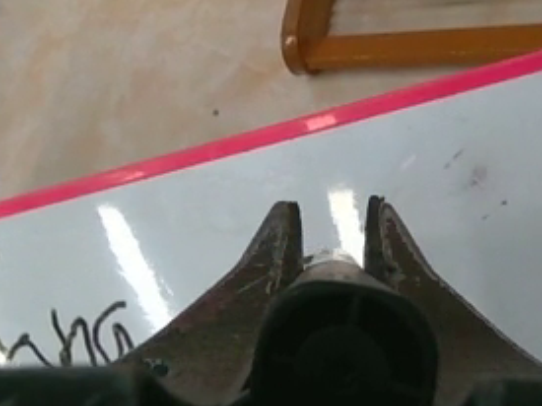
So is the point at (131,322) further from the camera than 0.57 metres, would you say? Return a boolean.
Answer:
false
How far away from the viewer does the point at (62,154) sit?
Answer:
0.558 metres
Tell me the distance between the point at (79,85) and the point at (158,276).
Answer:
0.354 metres
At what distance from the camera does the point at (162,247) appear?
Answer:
0.256 metres
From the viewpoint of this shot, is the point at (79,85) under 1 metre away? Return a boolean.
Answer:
true
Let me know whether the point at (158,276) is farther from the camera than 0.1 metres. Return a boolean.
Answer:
true
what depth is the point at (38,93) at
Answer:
0.594 metres
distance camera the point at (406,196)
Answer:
0.225 metres
